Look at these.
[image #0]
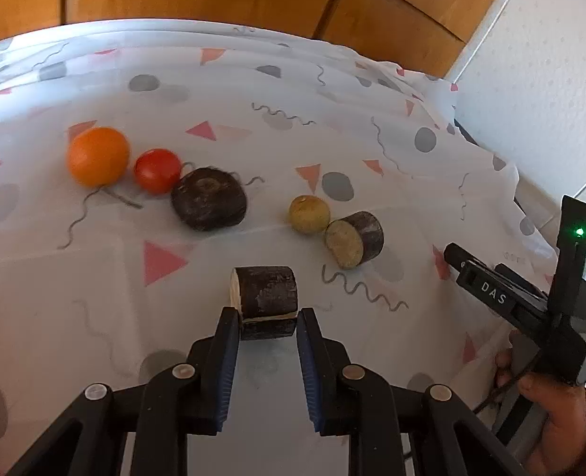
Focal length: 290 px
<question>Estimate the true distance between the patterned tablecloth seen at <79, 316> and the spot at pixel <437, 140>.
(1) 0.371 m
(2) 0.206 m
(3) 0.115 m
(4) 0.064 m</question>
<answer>(1) 0.371 m</answer>
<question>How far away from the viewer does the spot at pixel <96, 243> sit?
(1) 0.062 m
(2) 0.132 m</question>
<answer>(2) 0.132 m</answer>
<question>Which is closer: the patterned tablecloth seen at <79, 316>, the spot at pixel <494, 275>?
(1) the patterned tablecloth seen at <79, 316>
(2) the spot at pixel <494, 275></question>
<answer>(1) the patterned tablecloth seen at <79, 316></answer>
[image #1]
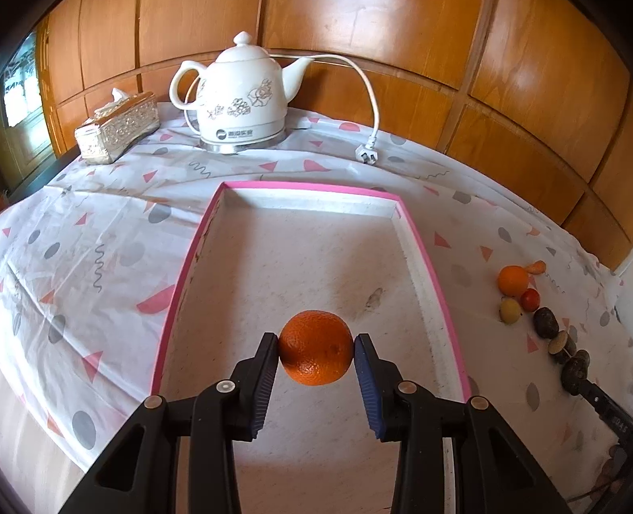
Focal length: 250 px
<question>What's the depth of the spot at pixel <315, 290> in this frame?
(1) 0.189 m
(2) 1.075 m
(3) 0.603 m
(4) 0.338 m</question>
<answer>(1) 0.189 m</answer>
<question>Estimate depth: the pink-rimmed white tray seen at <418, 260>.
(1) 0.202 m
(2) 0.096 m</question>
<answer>(1) 0.202 m</answer>
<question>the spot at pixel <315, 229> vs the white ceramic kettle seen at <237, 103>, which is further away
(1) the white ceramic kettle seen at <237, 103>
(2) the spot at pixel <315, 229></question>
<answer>(1) the white ceramic kettle seen at <237, 103></answer>
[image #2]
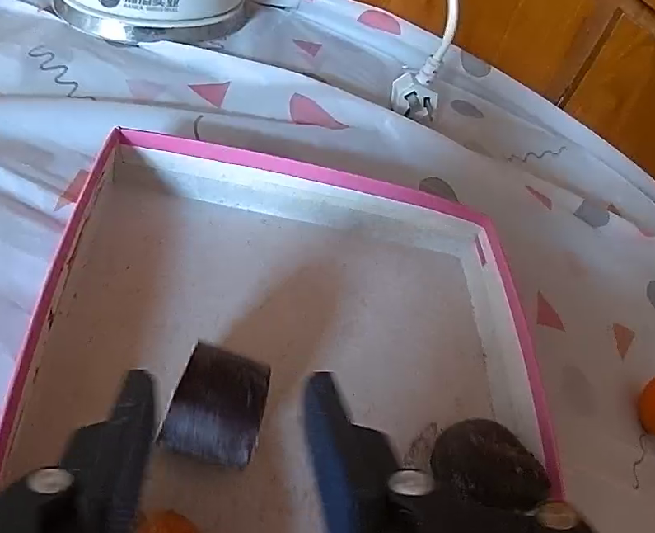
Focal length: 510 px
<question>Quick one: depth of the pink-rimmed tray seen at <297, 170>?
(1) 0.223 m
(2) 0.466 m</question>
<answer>(1) 0.223 m</answer>
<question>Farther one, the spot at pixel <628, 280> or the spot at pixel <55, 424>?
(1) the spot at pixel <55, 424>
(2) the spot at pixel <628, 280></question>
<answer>(2) the spot at pixel <628, 280></answer>
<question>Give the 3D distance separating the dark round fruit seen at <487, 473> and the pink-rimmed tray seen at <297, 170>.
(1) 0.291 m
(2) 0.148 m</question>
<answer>(2) 0.148 m</answer>
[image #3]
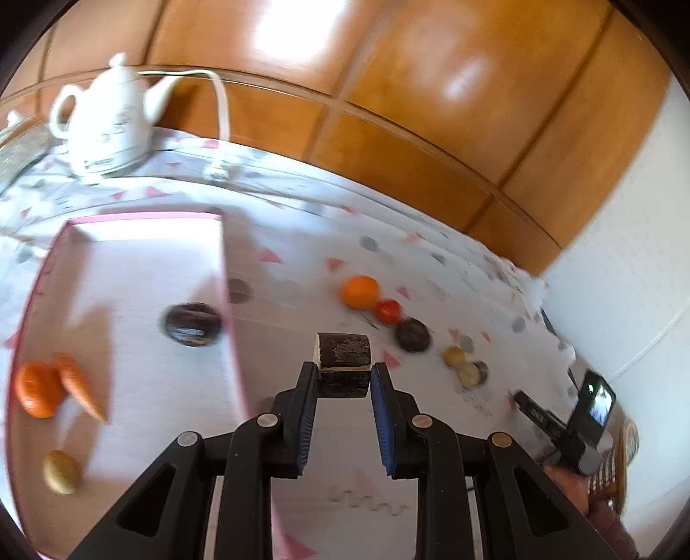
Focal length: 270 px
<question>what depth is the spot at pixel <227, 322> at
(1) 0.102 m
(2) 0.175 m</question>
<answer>(2) 0.175 m</answer>
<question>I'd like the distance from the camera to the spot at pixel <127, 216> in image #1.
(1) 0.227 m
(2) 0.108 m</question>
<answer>(1) 0.227 m</answer>
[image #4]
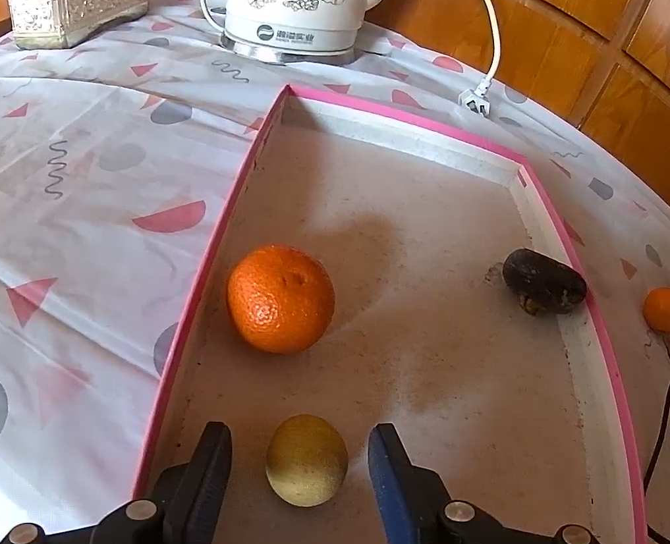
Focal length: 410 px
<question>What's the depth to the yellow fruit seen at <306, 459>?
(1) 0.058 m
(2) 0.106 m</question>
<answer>(2) 0.106 m</answer>
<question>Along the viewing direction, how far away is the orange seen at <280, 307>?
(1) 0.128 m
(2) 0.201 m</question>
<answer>(1) 0.128 m</answer>
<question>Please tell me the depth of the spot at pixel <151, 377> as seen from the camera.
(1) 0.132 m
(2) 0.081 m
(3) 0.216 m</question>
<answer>(1) 0.132 m</answer>
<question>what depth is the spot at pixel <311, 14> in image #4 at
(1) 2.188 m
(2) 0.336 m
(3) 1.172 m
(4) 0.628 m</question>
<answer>(2) 0.336 m</answer>
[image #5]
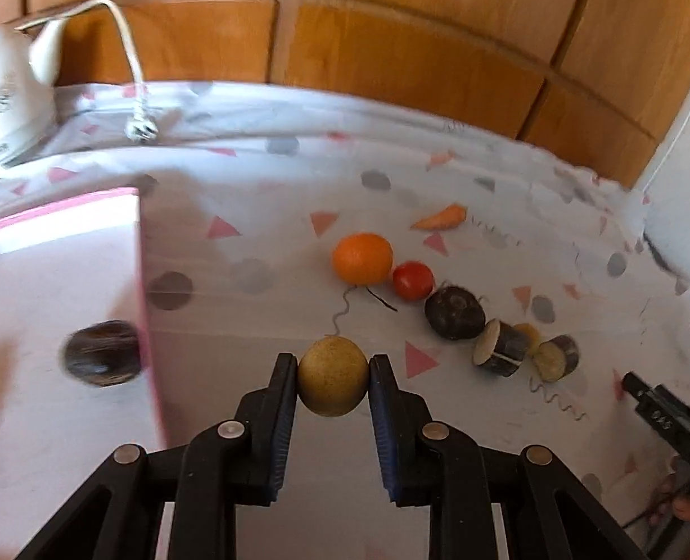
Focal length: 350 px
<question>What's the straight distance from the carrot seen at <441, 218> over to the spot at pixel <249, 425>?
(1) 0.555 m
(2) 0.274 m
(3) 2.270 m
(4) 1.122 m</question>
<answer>(2) 0.274 m</answer>
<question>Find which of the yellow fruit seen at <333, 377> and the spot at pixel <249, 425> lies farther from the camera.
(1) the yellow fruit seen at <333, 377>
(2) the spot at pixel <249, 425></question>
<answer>(1) the yellow fruit seen at <333, 377></answer>
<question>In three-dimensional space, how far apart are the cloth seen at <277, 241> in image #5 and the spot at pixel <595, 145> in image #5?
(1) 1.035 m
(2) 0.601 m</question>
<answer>(2) 0.601 m</answer>
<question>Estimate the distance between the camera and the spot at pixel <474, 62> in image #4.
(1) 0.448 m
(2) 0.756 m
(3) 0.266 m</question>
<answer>(1) 0.448 m</answer>
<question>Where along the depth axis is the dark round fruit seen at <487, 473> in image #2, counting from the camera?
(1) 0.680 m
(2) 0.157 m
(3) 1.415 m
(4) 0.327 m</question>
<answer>(2) 0.157 m</answer>
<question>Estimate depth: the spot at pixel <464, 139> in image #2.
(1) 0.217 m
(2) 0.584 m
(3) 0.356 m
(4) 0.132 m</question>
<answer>(3) 0.356 m</answer>
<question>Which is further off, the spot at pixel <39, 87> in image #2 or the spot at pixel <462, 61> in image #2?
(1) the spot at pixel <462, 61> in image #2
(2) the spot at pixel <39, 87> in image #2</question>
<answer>(1) the spot at pixel <462, 61> in image #2</answer>
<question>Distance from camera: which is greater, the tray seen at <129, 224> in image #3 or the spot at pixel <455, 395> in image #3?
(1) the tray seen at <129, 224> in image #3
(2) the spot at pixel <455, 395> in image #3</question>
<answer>(2) the spot at pixel <455, 395> in image #3</answer>
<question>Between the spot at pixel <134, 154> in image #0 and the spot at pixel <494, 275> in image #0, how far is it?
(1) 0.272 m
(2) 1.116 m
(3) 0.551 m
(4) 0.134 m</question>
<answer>(1) 0.272 m</answer>
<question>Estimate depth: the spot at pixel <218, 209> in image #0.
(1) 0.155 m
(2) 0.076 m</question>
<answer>(1) 0.155 m</answer>
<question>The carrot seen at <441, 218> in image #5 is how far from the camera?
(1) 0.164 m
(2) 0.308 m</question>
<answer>(2) 0.308 m</answer>
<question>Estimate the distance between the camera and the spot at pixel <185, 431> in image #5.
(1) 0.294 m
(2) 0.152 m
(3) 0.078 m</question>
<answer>(2) 0.152 m</answer>
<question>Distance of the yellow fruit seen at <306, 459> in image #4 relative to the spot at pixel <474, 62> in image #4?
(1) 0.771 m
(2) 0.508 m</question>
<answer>(2) 0.508 m</answer>
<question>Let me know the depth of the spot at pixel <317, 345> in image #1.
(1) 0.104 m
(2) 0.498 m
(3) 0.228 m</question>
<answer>(1) 0.104 m</answer>
